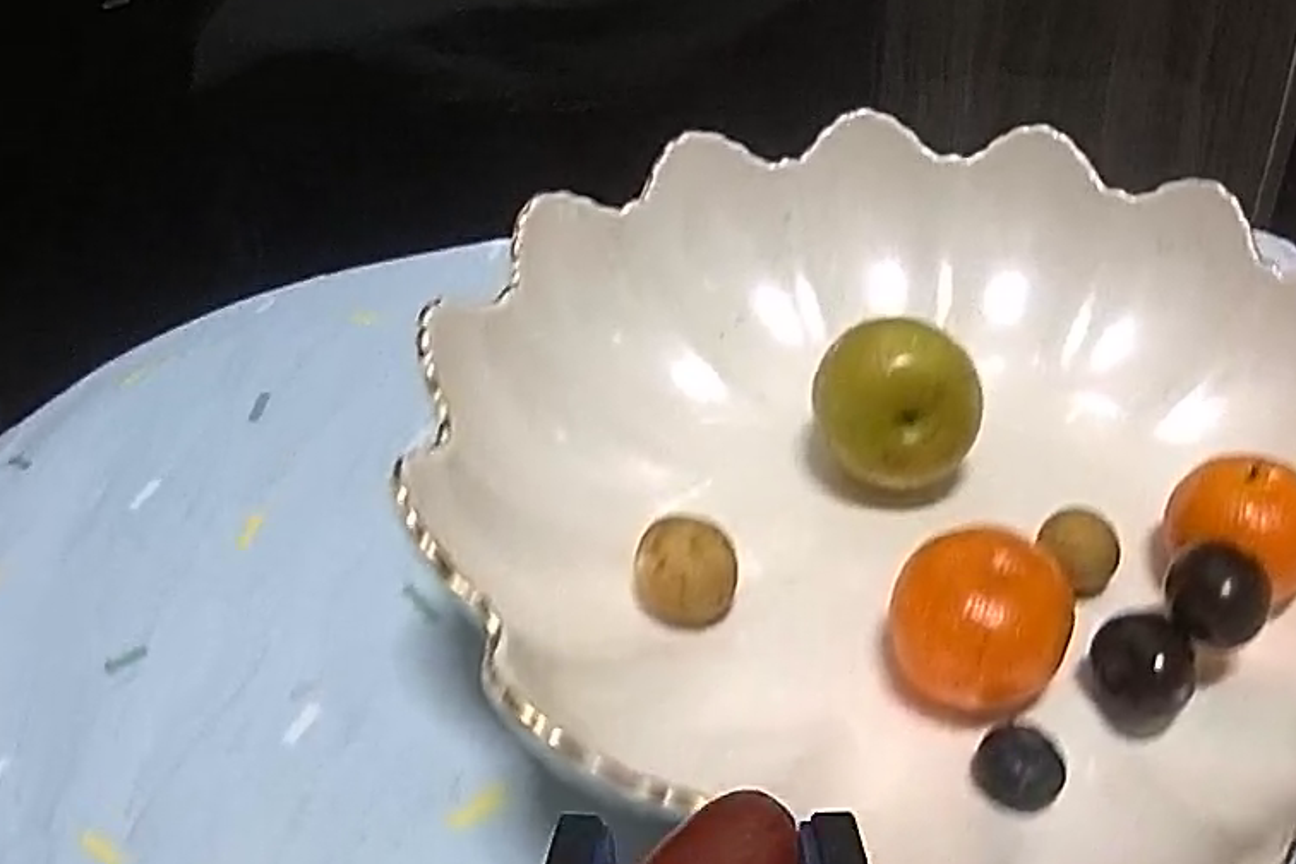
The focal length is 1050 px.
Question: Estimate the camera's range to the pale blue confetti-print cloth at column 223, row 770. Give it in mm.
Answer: 248 mm

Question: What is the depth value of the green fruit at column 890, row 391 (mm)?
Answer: 275 mm

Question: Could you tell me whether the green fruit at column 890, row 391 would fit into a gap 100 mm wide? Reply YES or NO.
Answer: YES

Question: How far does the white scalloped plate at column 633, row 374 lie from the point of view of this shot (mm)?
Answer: 310 mm

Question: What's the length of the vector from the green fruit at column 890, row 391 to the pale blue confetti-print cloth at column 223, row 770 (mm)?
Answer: 201 mm

